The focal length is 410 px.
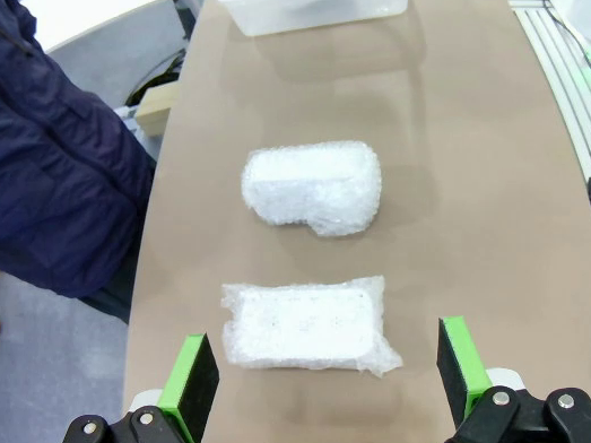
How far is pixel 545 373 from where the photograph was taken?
357 millimetres

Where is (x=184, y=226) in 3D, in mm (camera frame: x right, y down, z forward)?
(-151, 7, 547)

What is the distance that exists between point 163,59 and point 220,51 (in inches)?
71.48

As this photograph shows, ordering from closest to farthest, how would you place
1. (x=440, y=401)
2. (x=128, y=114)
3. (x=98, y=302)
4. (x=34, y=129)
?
(x=440, y=401)
(x=34, y=129)
(x=98, y=302)
(x=128, y=114)

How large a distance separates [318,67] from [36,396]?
75.66 inches

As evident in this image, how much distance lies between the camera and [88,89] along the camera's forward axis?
7.735ft

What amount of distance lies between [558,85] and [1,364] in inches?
99.77

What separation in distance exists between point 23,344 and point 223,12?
1881 millimetres

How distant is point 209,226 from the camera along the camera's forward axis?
1.760 feet

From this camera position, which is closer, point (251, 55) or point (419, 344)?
point (419, 344)

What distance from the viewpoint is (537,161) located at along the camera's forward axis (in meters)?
0.459

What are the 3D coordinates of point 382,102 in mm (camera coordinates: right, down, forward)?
(121, -169, 553)

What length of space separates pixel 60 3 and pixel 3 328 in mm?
1665

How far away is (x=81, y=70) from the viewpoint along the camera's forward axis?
2.495 m

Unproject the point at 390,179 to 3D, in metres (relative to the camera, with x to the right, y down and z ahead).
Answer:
(0.118, -0.053, 0.500)

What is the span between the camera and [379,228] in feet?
1.562

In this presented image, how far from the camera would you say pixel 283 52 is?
0.647 metres

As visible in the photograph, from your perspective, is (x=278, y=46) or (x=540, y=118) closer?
(x=540, y=118)

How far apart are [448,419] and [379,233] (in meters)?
0.225

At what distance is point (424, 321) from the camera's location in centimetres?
41.8

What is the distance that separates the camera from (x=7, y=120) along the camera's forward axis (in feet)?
1.408

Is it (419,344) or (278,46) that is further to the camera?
(278,46)

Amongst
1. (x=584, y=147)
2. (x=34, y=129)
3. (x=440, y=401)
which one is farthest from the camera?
(x=584, y=147)
